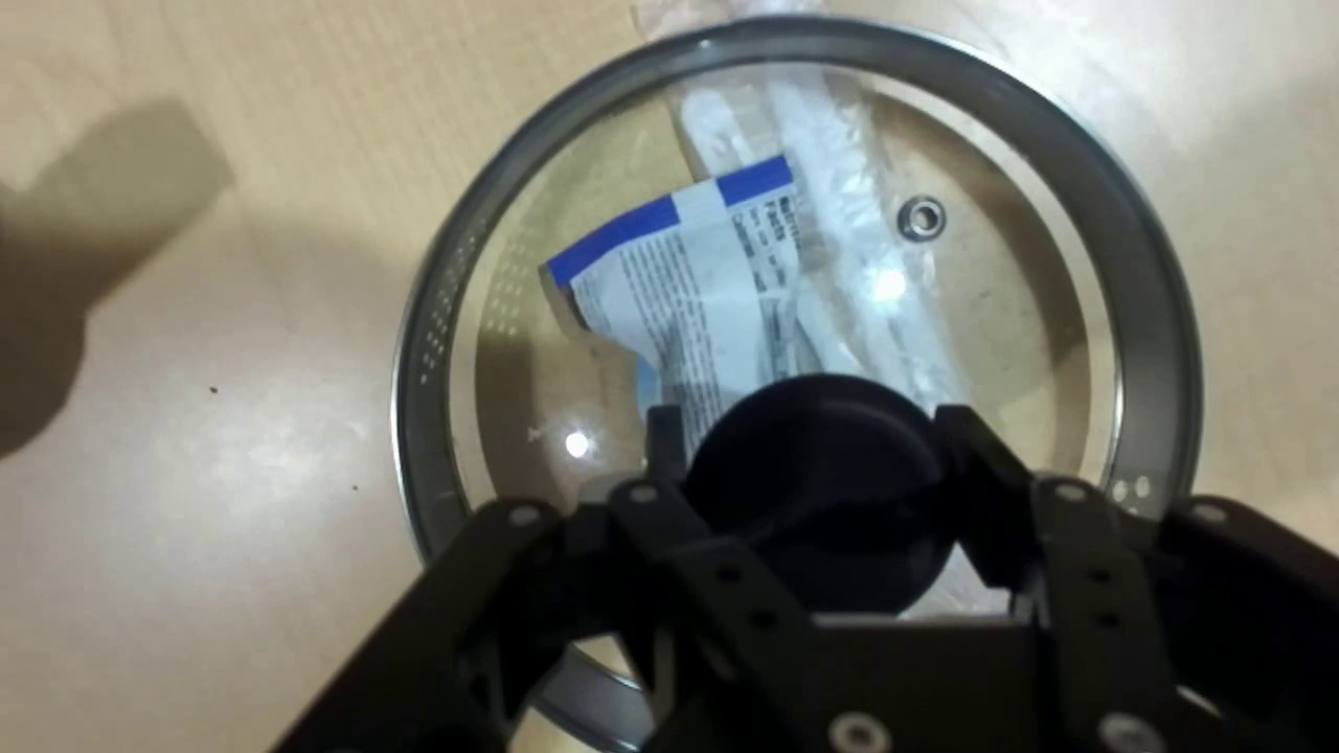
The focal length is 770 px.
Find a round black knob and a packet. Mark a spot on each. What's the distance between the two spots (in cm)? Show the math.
Round black knob: pixel (826, 496), depth ≈ 14.6 cm
Packet: pixel (722, 282), depth ≈ 21.3 cm
Gap across the image ≈ 5.2 cm
Depth gap = 21.3 - 14.6 = 6.7 cm
Straight-line distance = √(gap across the image² + depth gap²) = √(5.2² + 6.7²) = 8.5 cm
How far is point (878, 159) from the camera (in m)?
0.219
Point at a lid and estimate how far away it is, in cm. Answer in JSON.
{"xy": [591, 391], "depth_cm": 24.5}
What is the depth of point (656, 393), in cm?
22.7
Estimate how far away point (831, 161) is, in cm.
21.6
